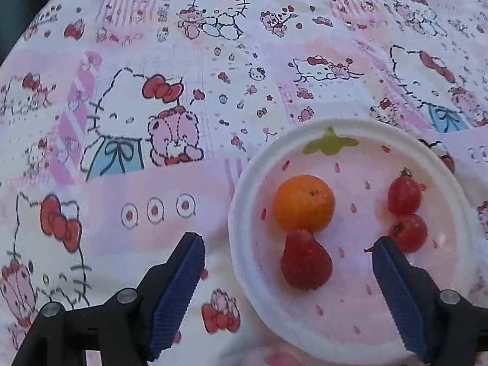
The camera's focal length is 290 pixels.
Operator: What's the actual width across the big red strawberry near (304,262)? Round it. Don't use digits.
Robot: Three centimetres
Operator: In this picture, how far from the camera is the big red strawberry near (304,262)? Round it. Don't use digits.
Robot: Eighteen centimetres
